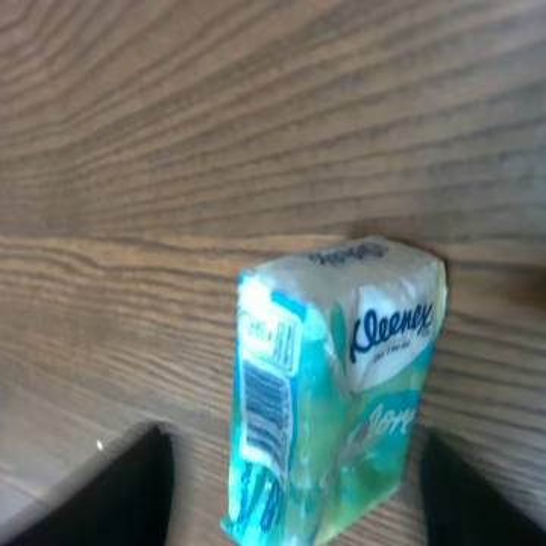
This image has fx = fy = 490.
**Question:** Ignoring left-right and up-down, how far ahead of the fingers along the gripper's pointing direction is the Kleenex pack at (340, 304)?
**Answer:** It's 0.011 metres.

